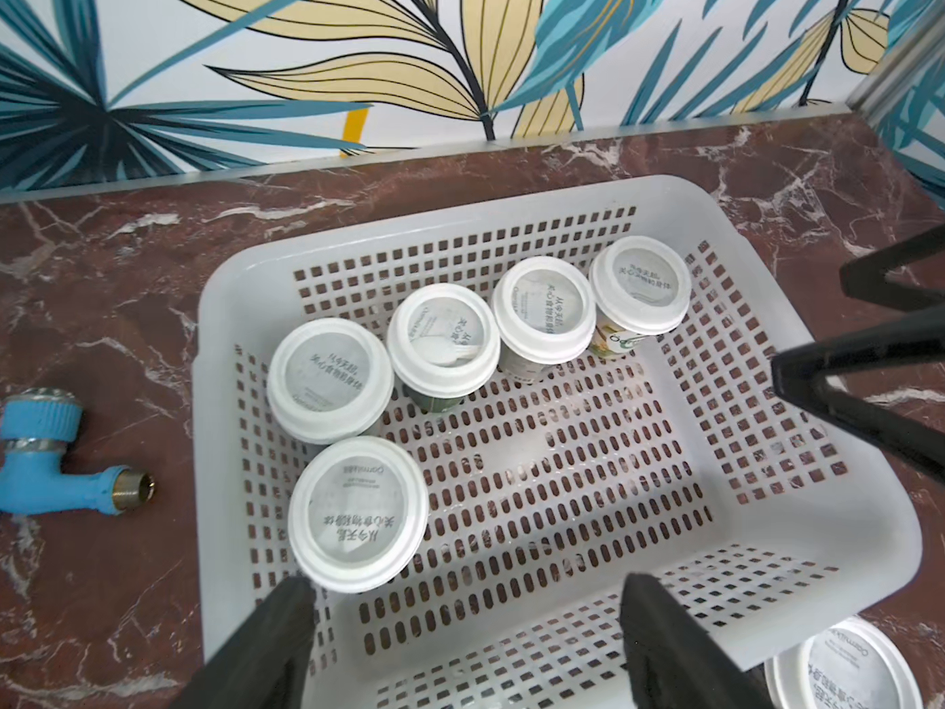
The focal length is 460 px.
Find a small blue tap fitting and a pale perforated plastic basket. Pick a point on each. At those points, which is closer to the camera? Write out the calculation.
Small blue tap fitting: pixel (29, 487), depth ≈ 27.8 cm
Pale perforated plastic basket: pixel (636, 465), depth ≈ 34.4 cm
Compare the depths: 27.8 < 34.4
Closer to the camera: small blue tap fitting
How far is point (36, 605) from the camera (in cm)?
27.2
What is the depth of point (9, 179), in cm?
41.0
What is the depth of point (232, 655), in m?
0.07
